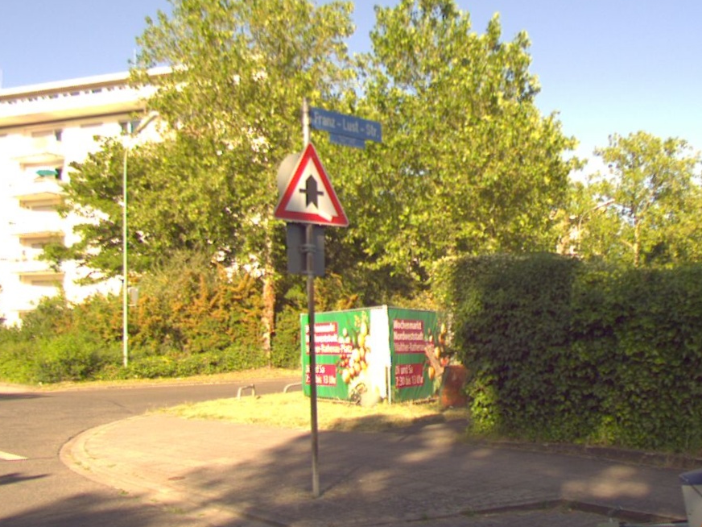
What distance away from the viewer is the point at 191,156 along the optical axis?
32.6m

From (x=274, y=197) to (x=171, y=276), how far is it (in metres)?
4.79

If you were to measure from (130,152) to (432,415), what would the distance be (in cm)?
2600

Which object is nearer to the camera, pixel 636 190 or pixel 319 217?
pixel 319 217

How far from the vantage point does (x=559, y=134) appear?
2214 centimetres

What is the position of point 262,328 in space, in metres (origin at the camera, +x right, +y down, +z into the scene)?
(-3.37, 2.47, 31.38)

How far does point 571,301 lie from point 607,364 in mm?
854

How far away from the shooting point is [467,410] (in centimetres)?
1001

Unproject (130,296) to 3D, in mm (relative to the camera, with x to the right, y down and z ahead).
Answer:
(-8116, 1245, 30405)

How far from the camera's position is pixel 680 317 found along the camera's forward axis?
8302 mm

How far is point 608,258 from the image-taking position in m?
9.37

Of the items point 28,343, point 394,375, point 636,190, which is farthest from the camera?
point 636,190

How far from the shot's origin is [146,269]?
103 feet

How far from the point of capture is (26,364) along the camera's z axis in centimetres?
2688

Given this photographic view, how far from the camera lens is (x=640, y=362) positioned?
8591 mm

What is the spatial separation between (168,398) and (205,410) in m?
2.80

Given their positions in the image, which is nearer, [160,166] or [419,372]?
[419,372]

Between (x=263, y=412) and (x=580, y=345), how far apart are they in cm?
451

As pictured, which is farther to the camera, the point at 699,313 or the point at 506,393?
the point at 506,393

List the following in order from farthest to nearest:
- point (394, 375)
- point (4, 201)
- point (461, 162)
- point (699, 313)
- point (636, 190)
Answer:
point (4, 201)
point (636, 190)
point (461, 162)
point (394, 375)
point (699, 313)

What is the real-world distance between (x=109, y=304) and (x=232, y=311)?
14.6 feet

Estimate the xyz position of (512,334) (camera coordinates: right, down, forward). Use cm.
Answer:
(201, 85, 985)

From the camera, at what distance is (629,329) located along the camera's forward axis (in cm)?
864
